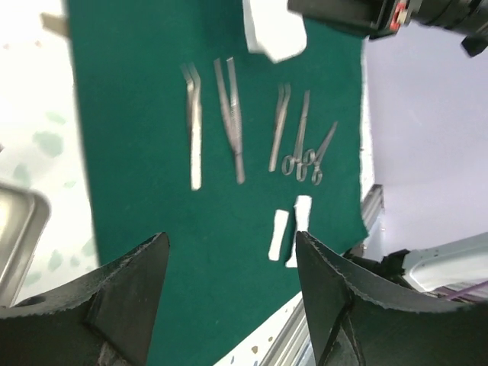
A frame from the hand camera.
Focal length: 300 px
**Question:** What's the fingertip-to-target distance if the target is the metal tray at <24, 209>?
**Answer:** 0.14 metres

